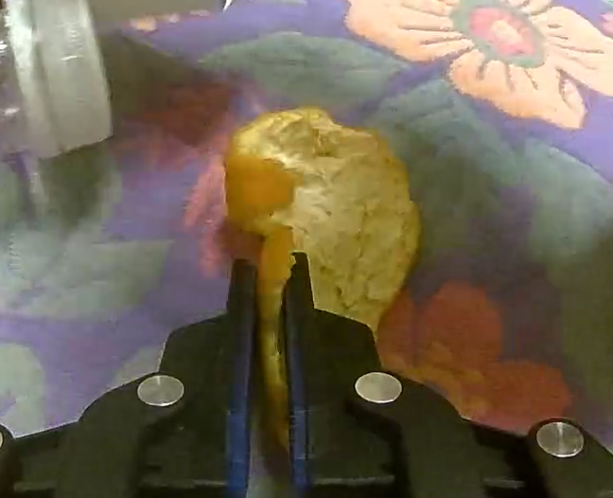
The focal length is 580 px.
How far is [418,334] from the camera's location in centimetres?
14.2

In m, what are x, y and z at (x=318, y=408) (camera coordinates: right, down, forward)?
(0.002, 0.024, 0.084)

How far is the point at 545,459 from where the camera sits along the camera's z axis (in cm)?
7.1

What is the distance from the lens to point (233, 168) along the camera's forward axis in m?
0.13

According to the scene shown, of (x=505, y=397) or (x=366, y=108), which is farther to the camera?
(x=366, y=108)

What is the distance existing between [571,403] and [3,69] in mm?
162

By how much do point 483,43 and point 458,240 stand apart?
0.299 feet

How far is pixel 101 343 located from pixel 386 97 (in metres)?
0.11

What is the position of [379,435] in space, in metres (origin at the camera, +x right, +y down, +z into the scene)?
(0.010, 0.027, 0.080)

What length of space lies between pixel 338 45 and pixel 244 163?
8.2cm

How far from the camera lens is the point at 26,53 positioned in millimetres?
116

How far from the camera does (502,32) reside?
210 mm

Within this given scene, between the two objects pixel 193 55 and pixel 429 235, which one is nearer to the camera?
pixel 429 235

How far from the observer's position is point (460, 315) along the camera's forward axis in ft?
0.48

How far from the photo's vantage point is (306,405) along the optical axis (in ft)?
0.28

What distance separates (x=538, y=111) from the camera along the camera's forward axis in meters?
0.19

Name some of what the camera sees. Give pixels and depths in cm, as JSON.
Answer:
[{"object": "orange peel", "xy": [341, 203], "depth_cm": 12.9}, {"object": "flowered tablecloth", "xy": [501, 37], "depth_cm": 20.8}]

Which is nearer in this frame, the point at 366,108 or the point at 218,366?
the point at 218,366
